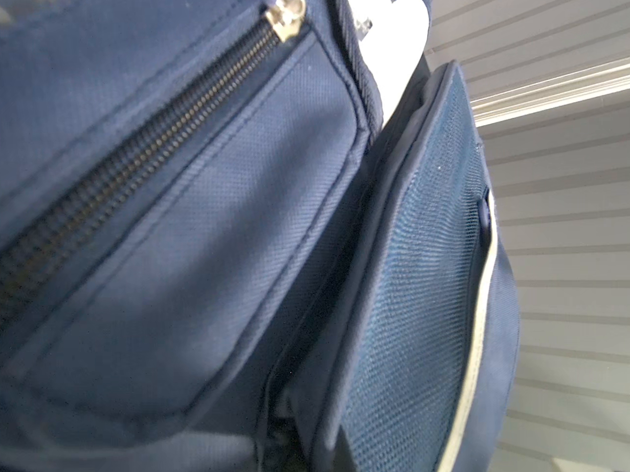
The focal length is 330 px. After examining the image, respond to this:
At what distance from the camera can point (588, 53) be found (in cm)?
56.3

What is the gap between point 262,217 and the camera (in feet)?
0.28

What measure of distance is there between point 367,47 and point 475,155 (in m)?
0.10

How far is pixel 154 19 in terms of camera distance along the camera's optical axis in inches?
2.80

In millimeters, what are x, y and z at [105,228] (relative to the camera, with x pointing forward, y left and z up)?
(62, 39, 1)

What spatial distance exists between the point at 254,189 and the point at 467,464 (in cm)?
17.7

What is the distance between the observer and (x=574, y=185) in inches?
23.85

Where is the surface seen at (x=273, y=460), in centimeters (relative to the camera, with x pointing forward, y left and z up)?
(9.1, 1.2, -6.0)

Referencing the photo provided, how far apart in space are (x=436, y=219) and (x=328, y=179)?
62 mm

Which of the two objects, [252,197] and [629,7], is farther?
[629,7]

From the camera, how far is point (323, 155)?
103 millimetres

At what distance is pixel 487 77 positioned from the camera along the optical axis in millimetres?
634

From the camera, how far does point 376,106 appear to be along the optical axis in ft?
0.44

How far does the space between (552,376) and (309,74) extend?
0.69m

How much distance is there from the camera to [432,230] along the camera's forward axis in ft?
0.46

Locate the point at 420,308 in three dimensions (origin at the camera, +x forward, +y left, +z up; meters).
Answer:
(0.132, -0.043, -0.028)

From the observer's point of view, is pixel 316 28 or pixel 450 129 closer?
pixel 316 28

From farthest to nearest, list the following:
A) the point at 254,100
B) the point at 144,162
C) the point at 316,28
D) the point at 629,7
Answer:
the point at 629,7 > the point at 316,28 > the point at 254,100 > the point at 144,162

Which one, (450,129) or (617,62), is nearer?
(450,129)

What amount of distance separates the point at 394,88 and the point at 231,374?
129mm

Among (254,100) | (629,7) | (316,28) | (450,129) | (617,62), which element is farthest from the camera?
(617,62)

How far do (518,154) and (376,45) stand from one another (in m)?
0.66

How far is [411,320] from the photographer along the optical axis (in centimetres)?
12.6
